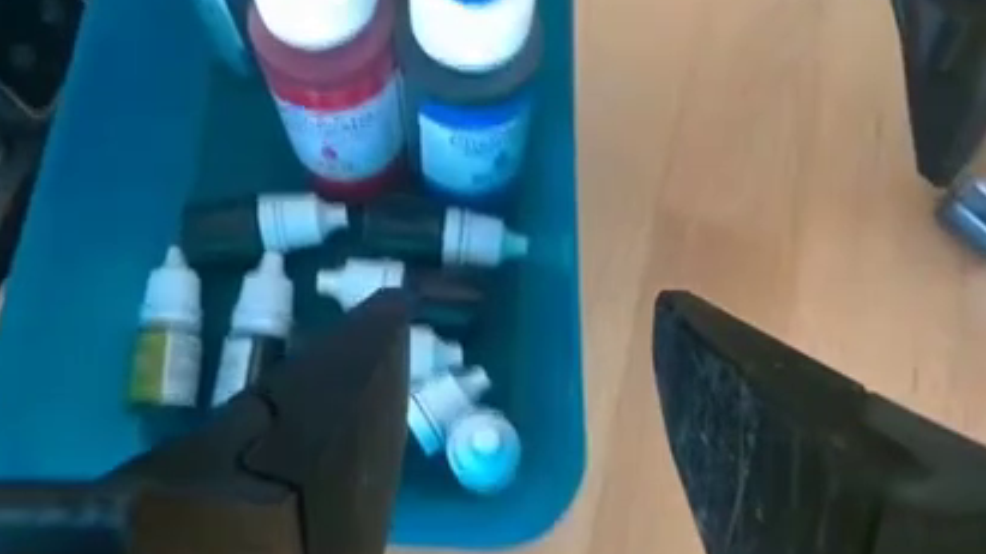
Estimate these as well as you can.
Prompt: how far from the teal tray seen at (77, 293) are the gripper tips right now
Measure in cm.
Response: 12.6

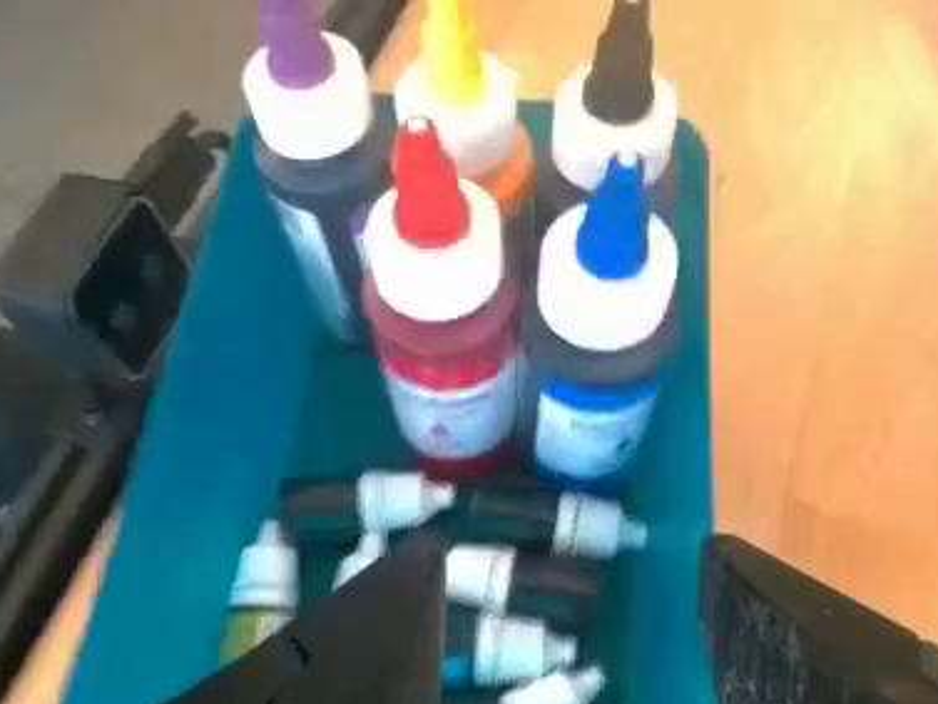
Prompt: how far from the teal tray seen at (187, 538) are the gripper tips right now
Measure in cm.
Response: 11.3

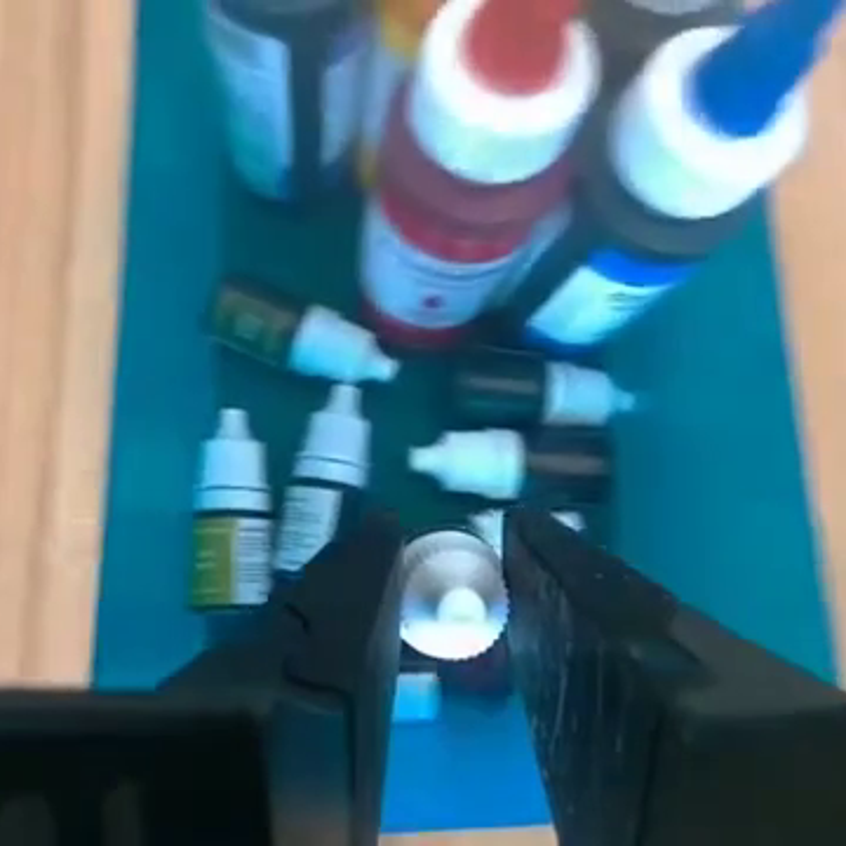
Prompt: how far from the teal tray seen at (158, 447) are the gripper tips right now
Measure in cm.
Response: 10.5

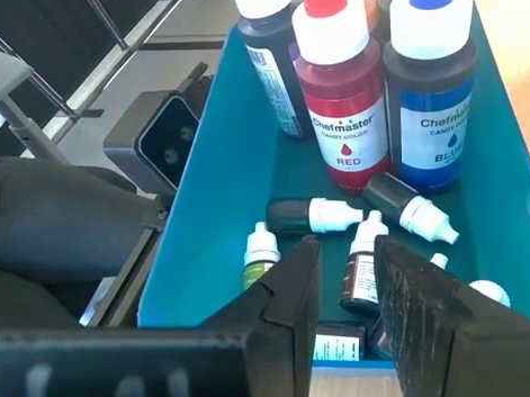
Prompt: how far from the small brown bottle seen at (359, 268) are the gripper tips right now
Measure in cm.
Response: 4.9

